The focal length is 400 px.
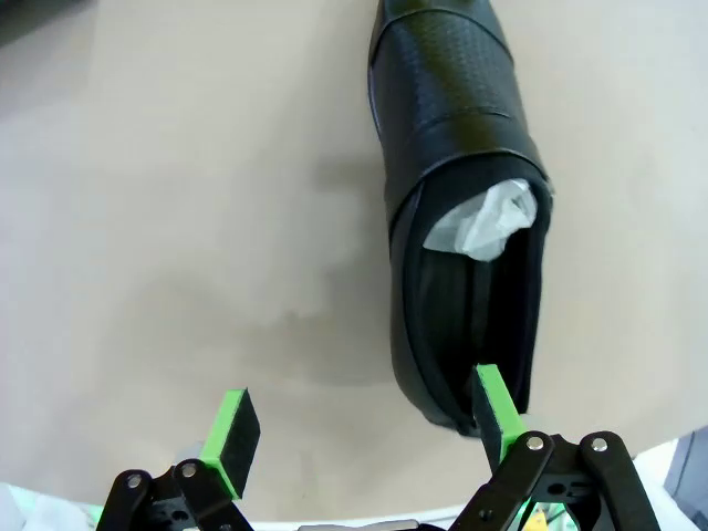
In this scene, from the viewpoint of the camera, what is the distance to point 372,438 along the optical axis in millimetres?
259

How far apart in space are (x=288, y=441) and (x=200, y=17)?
28.6 centimetres

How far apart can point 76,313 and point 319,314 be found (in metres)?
0.171

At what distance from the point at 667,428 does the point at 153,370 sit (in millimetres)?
451

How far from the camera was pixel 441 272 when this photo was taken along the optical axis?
0.175 meters

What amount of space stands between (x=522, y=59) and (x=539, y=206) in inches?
5.49

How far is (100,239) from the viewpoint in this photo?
0.732 feet

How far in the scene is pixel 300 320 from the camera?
0.241m

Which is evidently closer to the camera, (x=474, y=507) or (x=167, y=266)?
(x=474, y=507)

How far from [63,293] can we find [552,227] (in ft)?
1.101

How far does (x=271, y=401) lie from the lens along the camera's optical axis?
249 mm

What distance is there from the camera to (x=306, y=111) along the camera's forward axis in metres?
0.221

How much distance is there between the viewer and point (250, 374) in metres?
0.245

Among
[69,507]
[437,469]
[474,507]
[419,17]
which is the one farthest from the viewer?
[69,507]

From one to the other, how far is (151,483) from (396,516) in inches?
9.68

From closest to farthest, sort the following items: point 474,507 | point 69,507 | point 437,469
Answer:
point 474,507, point 437,469, point 69,507

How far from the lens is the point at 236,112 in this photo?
218mm

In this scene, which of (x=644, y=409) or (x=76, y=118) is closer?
(x=76, y=118)

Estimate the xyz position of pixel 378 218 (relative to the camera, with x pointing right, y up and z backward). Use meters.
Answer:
(0.013, 0.031, -0.235)

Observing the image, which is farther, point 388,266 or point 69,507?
point 69,507

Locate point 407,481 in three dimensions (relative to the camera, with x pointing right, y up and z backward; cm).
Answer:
(3.7, -15.5, -26.8)

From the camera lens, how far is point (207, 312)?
0.236 metres

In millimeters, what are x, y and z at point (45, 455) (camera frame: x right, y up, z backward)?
(-271, -160, -247)
